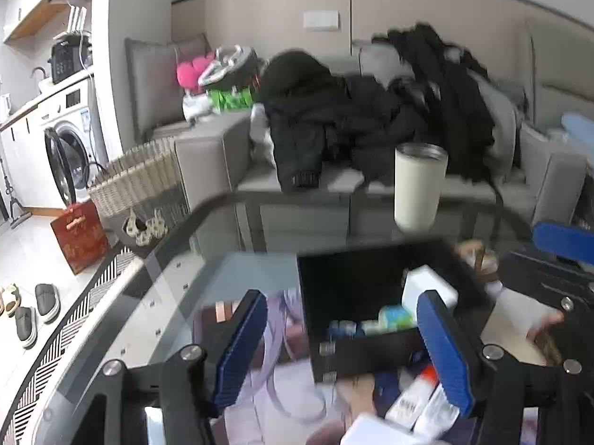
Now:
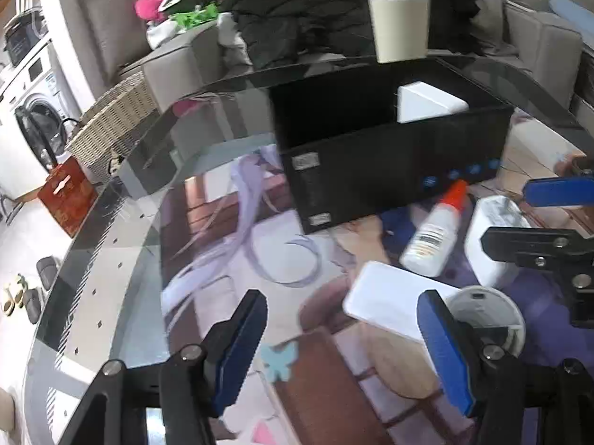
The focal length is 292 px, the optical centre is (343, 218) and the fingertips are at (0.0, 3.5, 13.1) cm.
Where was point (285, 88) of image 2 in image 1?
[313, 260]
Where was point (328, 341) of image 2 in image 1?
out of view
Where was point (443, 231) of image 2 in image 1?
[419, 400]
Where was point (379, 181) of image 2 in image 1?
[379, 357]
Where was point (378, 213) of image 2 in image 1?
[373, 372]
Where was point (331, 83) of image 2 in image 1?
[351, 260]
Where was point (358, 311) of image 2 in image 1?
out of view
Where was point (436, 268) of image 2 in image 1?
[409, 425]
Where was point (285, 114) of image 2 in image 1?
[310, 280]
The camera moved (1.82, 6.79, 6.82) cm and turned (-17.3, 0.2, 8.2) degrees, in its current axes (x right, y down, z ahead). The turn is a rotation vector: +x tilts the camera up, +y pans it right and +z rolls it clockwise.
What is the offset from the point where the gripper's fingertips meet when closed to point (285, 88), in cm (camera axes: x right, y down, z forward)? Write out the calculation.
Same point in image 1: (313, 260)
Lens distortion: too large to triangulate
Depth by eye ≈ 23.4 cm
Right of the camera ≈ -5.0 cm
Down from the camera ≈ -11.4 cm
Offset = (right, down, depth) − fingertips = (-5.0, -11.4, 23.4) − (0.0, 3.5, 13.1) = (-5.0, -14.9, 10.3) cm
Between the fingers? no
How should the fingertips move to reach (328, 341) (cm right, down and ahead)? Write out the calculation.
Same point in image 1: out of view, so can't triangulate
Depth by eye ≈ 15.6 cm
Right of the camera ≈ -0.9 cm
Down from the camera ≈ 7.0 cm
Offset = (right, down, depth) − fingertips = (-0.9, 7.0, 15.6) − (0.0, 3.5, 13.1) = (-0.9, 3.5, 2.5) cm
Between the fingers? no
